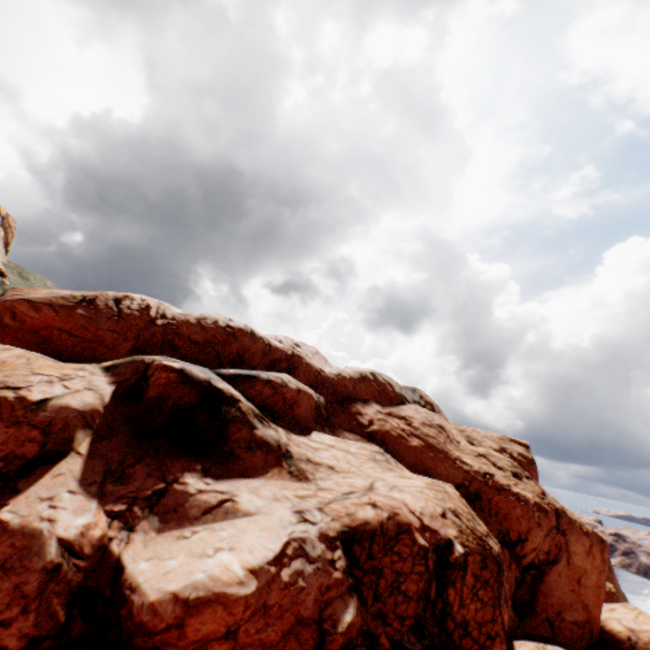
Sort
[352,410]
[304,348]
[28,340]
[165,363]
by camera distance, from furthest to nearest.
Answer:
1. [304,348]
2. [352,410]
3. [28,340]
4. [165,363]

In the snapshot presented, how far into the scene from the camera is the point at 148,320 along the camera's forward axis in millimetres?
28656

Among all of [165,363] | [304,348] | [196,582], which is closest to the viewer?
[196,582]

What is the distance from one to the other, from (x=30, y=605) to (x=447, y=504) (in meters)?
16.2

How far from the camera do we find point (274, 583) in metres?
12.9

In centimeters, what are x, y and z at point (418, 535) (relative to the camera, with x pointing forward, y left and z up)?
(1658, -360, -820)

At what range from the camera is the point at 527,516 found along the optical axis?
93.3ft

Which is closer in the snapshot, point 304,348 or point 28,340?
point 28,340

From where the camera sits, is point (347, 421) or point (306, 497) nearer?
point (306, 497)

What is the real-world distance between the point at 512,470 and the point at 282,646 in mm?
26117

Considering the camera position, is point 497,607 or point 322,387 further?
point 322,387

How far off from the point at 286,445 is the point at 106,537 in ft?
30.4

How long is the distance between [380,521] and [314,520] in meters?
2.58

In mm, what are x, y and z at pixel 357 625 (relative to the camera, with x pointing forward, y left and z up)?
(13720, -1051, -9723)

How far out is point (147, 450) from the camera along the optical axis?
19086mm

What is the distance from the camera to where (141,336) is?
90.2 ft

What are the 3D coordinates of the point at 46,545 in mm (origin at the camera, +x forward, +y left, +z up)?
(12862, 8523, -6795)

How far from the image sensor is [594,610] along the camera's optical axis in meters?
31.6

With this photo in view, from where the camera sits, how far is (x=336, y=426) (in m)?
29.3

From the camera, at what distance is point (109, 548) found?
46.6 feet

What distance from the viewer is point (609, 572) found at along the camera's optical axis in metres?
49.2

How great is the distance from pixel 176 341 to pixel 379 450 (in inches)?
588

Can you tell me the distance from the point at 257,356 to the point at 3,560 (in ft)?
59.0
